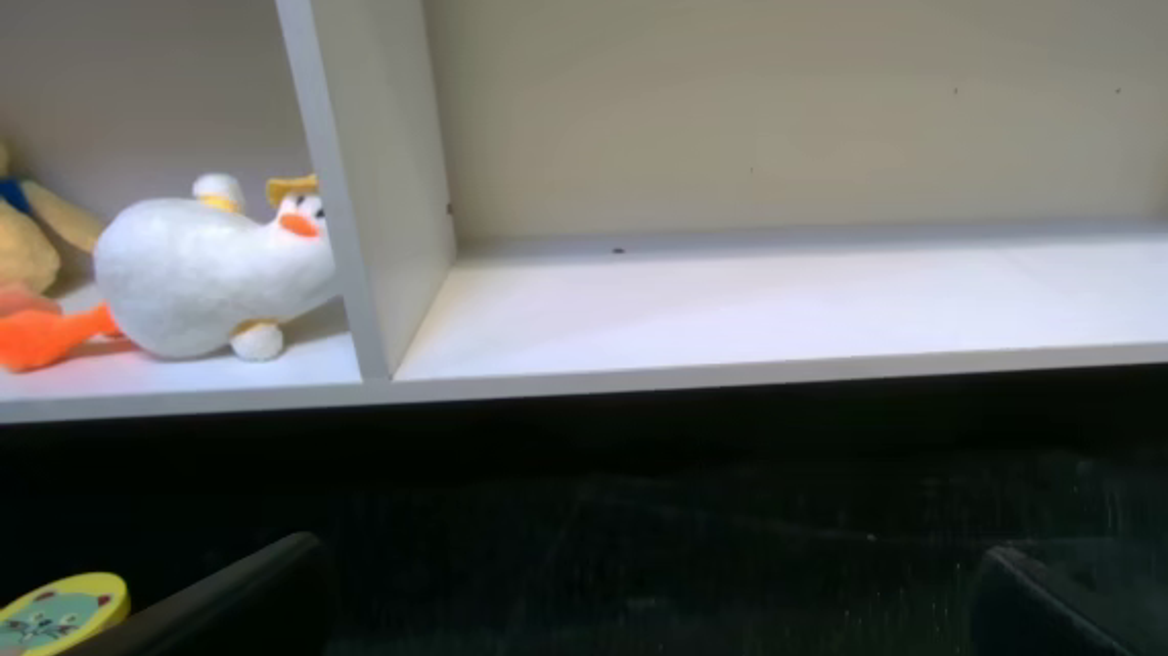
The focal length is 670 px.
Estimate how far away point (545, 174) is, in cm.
45.9
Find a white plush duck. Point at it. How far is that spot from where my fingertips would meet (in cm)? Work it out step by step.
Where the fingertips would meet: pixel (653, 551), depth ≈ 9.9 cm
White plush duck: pixel (207, 274), depth ≈ 30.1 cm
Ahead = object depth - fingertip depth = 30.1 - 9.9 = 20.2 cm
Right of the fingertips ≈ -20.1 cm
Down from the fingertips ≈ -6.3 cm
Straight-line distance = sqrt(ahead^2 + right^2 + down^2) = sqrt(20.2^2 + (-20.1)^2 + (-6.3)^2) = 29.2 cm
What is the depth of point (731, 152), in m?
0.464
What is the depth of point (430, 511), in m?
0.363
